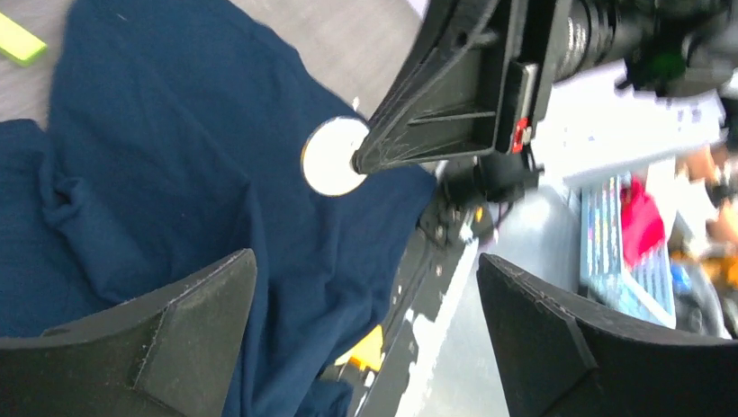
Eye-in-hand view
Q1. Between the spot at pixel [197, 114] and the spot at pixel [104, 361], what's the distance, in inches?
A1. Going straight from the spot at pixel [197, 114] to the spot at pixel [104, 361] covers 15.0 in.

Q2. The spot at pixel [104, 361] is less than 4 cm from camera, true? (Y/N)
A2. N.

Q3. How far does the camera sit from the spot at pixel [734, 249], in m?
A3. The estimated depth of the spot at pixel [734, 249] from the camera is 1.277 m.

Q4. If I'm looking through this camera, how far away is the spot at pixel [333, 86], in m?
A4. From the lens, the spot at pixel [333, 86] is about 0.530 m away.

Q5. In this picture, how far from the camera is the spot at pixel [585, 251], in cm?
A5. The camera is separated from the spot at pixel [585, 251] by 77.8 cm.

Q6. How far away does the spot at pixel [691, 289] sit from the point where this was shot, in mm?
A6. Seen from the camera, the spot at pixel [691, 289] lies at a depth of 1145 mm.

